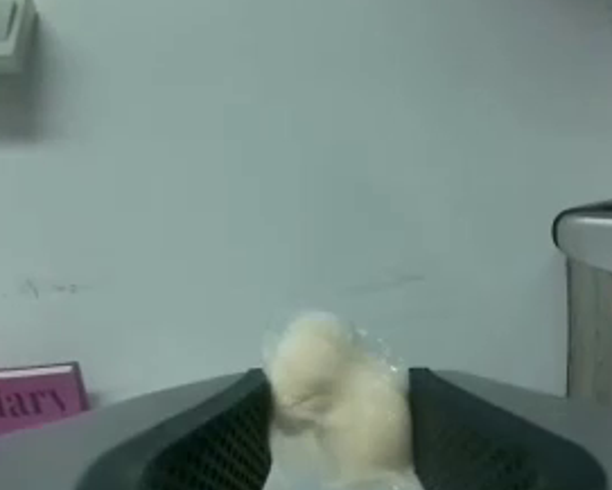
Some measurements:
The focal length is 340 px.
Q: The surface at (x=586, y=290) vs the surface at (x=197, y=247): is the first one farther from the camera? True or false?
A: true
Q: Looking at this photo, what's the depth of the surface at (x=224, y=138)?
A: It's about 37.0 cm away.
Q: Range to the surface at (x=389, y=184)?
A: It's roughly 46.1 cm from the lens.
